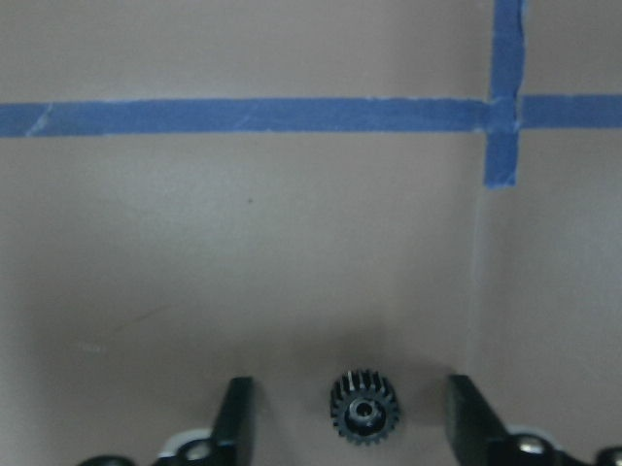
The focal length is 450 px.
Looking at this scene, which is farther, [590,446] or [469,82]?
[590,446]

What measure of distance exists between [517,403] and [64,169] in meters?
0.165

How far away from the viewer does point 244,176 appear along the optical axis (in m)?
0.138

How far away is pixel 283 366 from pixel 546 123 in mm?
113

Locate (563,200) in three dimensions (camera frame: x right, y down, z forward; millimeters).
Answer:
(77, -10, 140)

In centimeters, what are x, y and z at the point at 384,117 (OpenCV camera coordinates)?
(2.1, -3.4, 13.6)

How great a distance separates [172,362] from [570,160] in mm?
142

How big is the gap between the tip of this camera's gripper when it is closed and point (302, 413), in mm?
19

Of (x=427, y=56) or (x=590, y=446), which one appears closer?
(x=427, y=56)

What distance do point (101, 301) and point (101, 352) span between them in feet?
0.058

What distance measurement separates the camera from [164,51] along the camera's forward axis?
5.21 inches

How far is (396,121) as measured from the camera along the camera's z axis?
136 millimetres

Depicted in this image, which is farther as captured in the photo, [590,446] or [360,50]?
[590,446]

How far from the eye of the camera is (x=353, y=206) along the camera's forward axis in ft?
0.459

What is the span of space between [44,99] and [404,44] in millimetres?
109

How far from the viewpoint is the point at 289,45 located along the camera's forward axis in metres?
0.132

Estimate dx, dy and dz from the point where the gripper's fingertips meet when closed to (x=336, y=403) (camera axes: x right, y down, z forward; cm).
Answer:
(-0.5, -0.4, -1.8)

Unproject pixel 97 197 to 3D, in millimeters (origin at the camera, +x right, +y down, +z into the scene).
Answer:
(-67, -11, 139)

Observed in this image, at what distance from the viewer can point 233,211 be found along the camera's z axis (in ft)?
0.460

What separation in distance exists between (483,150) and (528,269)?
41 millimetres

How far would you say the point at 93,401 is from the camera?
0.151 metres

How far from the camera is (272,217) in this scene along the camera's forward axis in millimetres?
140

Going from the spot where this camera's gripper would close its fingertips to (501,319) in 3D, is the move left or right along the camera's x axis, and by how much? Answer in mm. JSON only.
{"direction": "right", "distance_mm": 49}

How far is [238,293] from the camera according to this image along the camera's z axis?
0.145 metres
